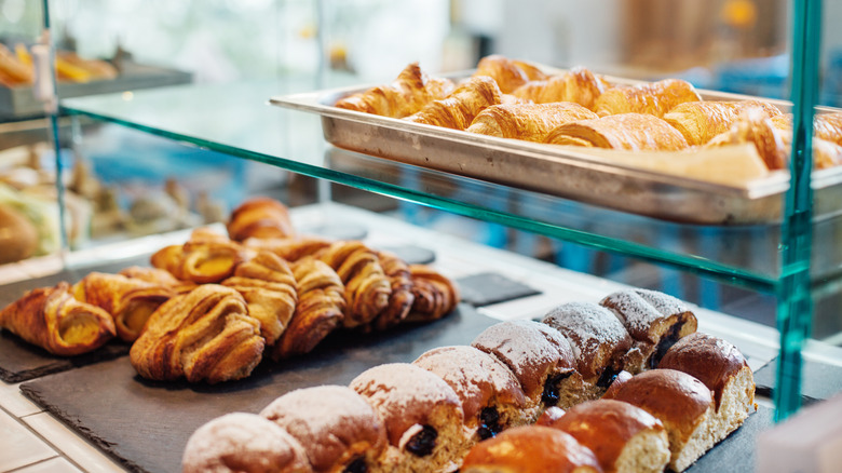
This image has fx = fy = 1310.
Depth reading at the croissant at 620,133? 99.4 centimetres.
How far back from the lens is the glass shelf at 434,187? 104.9 centimetres.
